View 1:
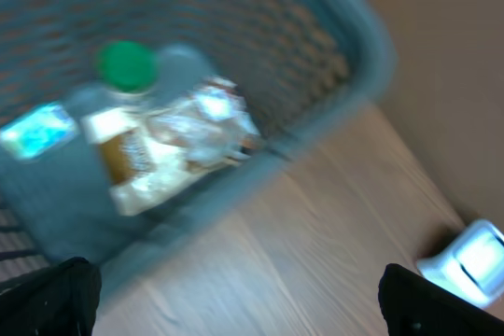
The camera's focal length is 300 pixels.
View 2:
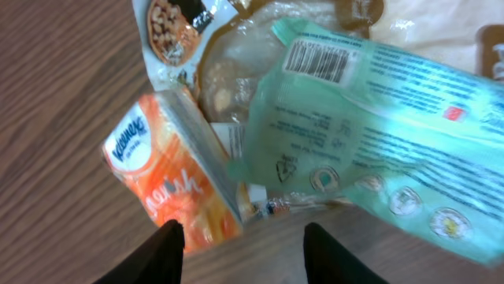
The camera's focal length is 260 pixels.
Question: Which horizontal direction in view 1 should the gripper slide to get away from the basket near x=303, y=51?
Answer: left

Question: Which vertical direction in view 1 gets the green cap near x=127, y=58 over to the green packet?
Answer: down

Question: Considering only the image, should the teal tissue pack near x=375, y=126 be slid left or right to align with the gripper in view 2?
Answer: left

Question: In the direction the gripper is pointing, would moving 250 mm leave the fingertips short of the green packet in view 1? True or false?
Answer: True.

